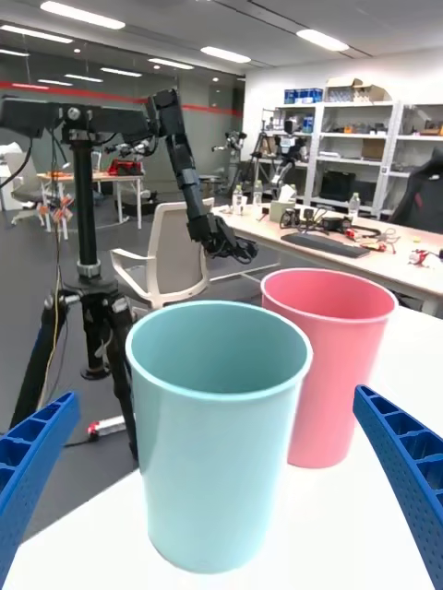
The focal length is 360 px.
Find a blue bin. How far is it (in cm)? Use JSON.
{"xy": [216, 407], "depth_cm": 25.5}
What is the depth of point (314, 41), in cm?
589.0
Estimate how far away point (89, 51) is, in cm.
631.4
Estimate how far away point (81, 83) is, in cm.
638.3
